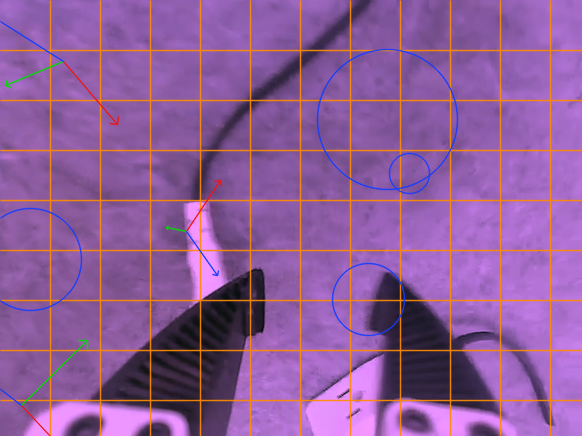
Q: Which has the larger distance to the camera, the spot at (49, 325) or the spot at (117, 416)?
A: the spot at (49, 325)
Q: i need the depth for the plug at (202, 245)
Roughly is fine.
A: roughly 0.16 metres
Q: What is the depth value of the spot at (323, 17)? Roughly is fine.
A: roughly 0.15 metres
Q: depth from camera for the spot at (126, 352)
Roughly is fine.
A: roughly 0.17 metres
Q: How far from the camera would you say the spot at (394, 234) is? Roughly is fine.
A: roughly 0.18 metres
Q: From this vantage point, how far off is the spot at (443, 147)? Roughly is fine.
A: roughly 0.17 metres
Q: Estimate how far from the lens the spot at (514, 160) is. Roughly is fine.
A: roughly 0.18 metres
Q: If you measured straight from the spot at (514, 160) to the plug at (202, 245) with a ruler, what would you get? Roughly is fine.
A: roughly 0.14 metres
